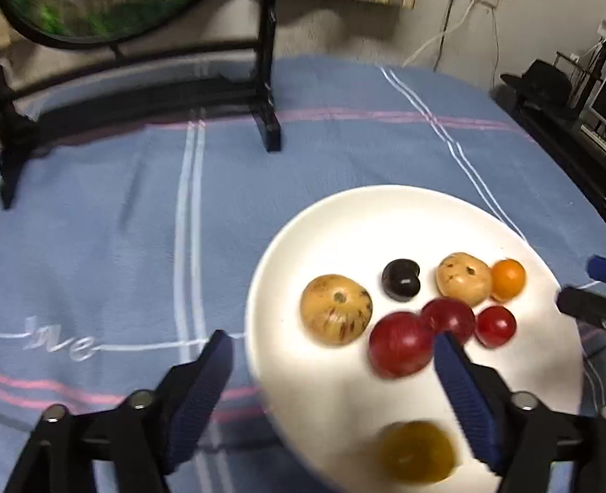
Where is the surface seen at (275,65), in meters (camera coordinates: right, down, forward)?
(-0.050, -0.299, 0.488)

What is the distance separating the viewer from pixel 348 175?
1.070ft

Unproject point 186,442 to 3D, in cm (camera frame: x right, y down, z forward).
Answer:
(-3.2, 5.1, 7.2)

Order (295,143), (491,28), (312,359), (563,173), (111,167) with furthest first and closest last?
1. (491,28)
2. (563,173)
3. (295,143)
4. (111,167)
5. (312,359)

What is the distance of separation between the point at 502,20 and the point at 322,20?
69.8 cm

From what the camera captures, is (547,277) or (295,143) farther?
(295,143)

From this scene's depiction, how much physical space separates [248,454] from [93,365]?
0.12 metres

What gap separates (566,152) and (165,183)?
3.658 ft

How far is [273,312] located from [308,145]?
220 millimetres

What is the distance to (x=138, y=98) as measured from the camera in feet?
1.06

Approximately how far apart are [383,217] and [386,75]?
351mm

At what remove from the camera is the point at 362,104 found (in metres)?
0.42

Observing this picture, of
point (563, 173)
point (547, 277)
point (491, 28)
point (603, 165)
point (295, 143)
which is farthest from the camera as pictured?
point (491, 28)

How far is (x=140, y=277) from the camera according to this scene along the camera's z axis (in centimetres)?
23.0

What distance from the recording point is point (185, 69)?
45.9 cm

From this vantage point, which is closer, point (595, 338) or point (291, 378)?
point (291, 378)

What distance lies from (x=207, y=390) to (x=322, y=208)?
18.0 centimetres

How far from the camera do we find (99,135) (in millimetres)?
346

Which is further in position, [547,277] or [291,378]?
[547,277]

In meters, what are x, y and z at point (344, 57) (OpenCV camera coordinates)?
(0.124, -0.615, 0.941)

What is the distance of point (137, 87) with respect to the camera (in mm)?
319

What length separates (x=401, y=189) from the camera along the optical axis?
0.899 feet

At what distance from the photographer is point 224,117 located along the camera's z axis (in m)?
0.39
